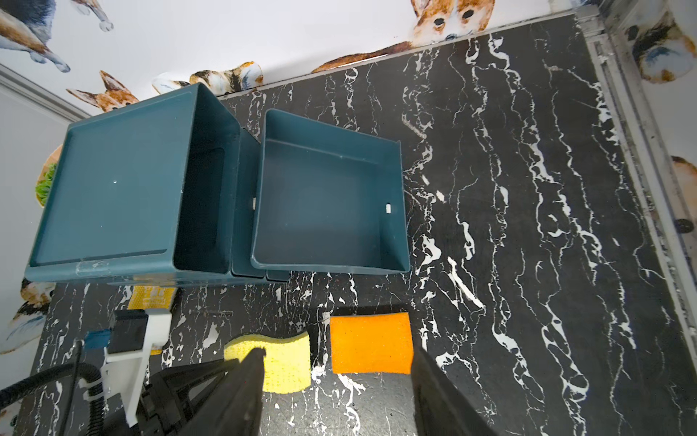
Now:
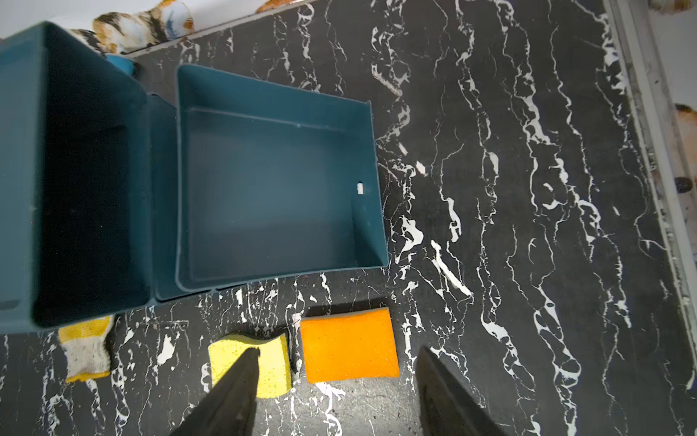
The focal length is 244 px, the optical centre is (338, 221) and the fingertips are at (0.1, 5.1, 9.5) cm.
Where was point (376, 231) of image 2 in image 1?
[400, 243]
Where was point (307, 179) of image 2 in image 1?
[345, 198]
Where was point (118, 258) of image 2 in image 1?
[206, 240]
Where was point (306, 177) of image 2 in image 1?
[345, 196]
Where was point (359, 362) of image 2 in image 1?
[380, 357]
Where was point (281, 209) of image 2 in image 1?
[324, 219]
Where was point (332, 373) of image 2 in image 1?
[355, 365]
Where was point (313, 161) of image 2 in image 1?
[351, 184]
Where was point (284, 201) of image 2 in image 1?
[327, 213]
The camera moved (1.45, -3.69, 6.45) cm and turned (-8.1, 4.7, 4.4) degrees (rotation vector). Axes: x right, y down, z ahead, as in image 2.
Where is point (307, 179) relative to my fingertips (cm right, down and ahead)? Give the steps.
Same point in image 1: (345, 198)
Lens distortion: small, but non-square pixels can throw off triangulation
Depth ~ 30.3 cm
Right of the camera ~ -3.9 cm
Down from the camera ~ -4.8 cm
From the fingertips = (right, down, depth) - fingertips = (-3.9, -4.8, 30.3) - (0.1, 5.1, 9.5) = (-4.0, -9.9, 20.8) cm
Between the fingers? no
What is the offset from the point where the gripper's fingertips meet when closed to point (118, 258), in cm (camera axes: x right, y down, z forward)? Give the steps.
Same point in image 1: (206, 240)
Lens distortion: small
Without the rotation = (206, 240) rotated by (8.1, -4.7, -4.4) degrees = (180, 217)
Parallax in x = 180 - 118 = 62 px
Pixels from centre = 180 - 338 = -158 px
Depth = (focal length * move right - pixels from centre * move ahead) / parallax = (244 * 1.45 - (-158) * 6.45) / 62 = (353.8 - (-1019.1)) / 62 = 1372.9 / 62 = 22.1 cm
Right of the camera ~ -20.0 cm
Down from the camera ~ 3.1 cm
From the fingertips = (right, down, depth) - fingertips = (-20.0, 3.1, 22.1) - (0.1, 5.1, 9.5) = (-20.1, -2.0, 12.6) cm
Between the fingers? no
